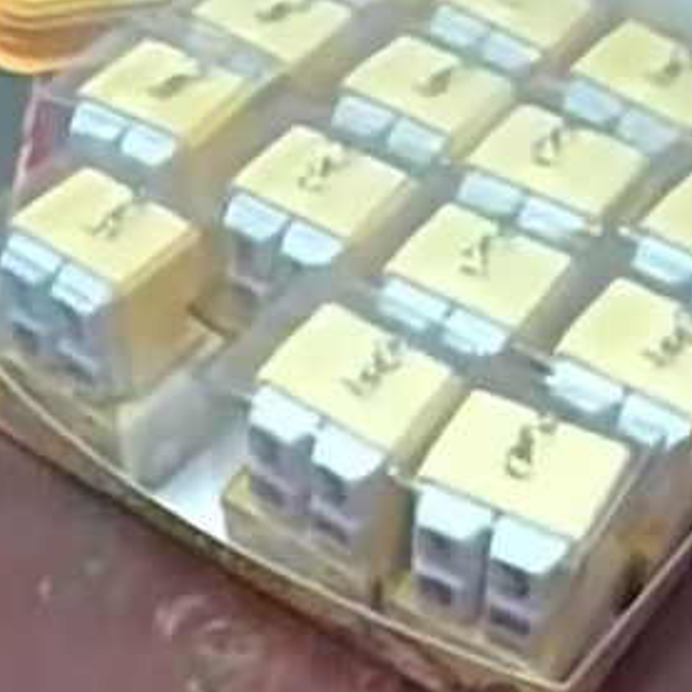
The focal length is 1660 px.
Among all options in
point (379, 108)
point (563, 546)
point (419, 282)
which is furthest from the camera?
point (379, 108)

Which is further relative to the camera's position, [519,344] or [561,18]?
[561,18]

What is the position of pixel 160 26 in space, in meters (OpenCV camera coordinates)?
(-0.055, -0.095, 0.503)

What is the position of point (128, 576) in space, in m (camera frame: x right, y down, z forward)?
(-0.063, 0.066, 0.473)

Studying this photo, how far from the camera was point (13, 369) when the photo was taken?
47.5cm

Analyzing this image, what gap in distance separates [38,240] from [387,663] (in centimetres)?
14.8

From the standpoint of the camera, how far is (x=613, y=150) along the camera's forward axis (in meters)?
0.461

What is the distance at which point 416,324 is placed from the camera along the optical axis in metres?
0.425

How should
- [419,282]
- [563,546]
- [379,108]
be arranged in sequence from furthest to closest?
[379,108] → [419,282] → [563,546]

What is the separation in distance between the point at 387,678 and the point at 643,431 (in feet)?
0.337

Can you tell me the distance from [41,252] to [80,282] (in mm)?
14

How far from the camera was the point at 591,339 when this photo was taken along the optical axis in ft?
1.385

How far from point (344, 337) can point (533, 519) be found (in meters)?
0.072

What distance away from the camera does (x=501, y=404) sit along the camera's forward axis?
0.406m

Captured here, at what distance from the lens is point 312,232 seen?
0.447 meters

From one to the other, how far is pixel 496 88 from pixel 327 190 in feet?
0.203

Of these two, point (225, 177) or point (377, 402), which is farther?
point (225, 177)

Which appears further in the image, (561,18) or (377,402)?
(561,18)

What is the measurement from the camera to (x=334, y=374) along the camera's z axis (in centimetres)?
41.4

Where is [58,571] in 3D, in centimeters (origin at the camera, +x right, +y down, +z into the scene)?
(-8.4, 6.5, 47.7)

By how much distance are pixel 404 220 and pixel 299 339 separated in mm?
48

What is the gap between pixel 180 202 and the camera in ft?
1.496

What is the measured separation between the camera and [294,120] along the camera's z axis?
47.6 centimetres
